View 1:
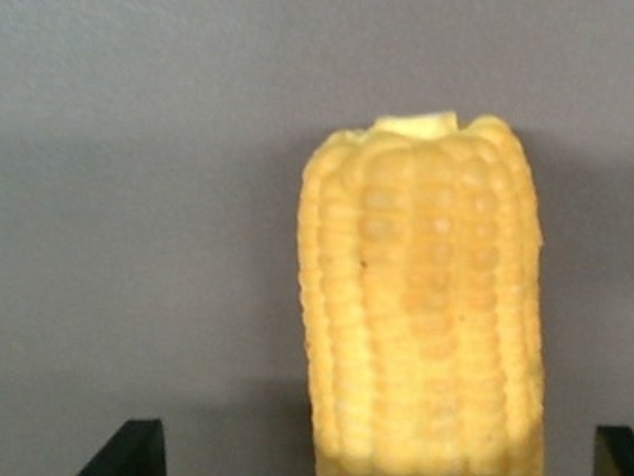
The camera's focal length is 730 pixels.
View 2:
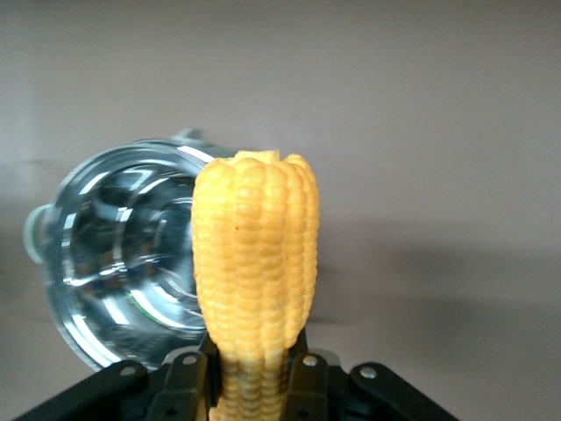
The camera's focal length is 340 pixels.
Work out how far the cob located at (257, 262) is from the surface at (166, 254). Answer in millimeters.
317 mm
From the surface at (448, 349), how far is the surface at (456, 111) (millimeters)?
269 mm
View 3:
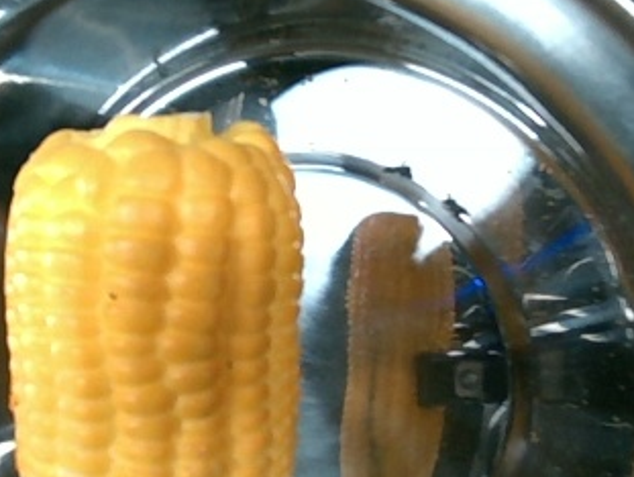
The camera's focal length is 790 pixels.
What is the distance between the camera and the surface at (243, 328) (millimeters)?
118 mm
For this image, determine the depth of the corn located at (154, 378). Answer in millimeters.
109 mm
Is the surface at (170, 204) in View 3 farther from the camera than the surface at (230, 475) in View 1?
no
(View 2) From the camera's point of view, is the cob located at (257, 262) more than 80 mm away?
yes
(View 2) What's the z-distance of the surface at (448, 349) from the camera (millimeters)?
387 mm
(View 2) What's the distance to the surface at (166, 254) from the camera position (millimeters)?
401 mm
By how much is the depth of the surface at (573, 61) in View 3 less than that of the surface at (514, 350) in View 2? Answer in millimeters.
240 mm
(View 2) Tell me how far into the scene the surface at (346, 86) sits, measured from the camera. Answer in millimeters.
397 mm
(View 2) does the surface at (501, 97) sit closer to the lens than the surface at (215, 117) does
yes
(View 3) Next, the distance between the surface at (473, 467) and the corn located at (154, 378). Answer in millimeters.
164 mm
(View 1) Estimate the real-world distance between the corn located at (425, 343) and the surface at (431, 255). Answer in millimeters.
16 mm
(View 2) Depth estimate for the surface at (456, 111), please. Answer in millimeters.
370 mm
